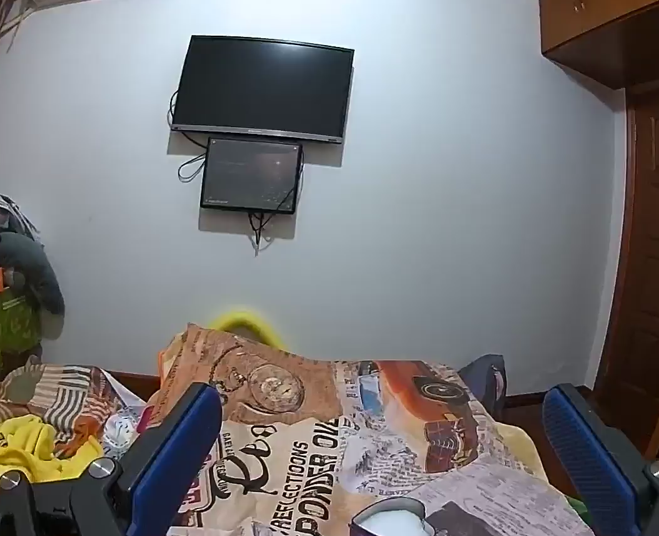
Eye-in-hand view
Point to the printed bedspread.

(317, 456)

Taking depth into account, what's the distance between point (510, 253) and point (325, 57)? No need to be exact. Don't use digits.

one hundred thirty centimetres

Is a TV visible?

yep

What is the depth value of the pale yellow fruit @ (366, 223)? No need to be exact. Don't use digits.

no pale yellow fruit visible

